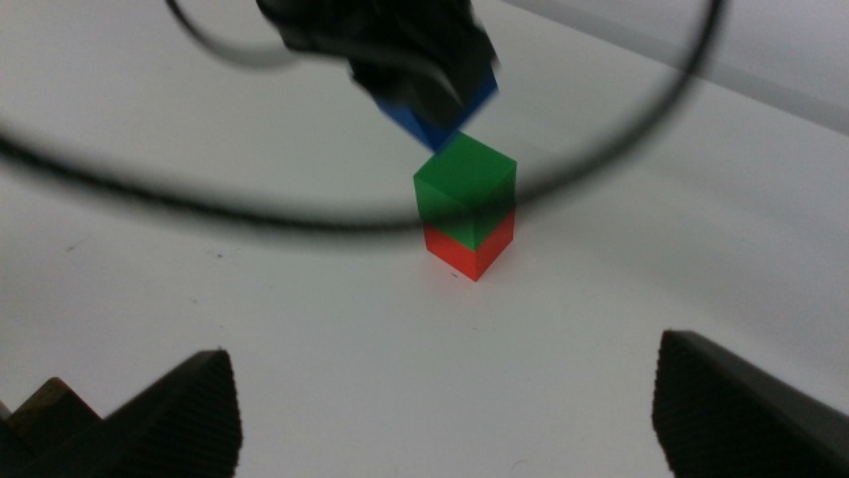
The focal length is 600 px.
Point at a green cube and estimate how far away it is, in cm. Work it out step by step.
Pixel: (464, 181)
Endpoints: (440, 229), (490, 147)
Size in pixels = √((490 - 440)² + (229 - 147)²) = 96 px
Actual size ≈ 6.6 cm
Depth = focal length × actual size / size in pixels = 600 × 6.6 / 96 = 41.2 cm
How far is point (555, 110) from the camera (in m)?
0.532
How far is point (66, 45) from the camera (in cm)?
61.5
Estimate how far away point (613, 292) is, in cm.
44.1
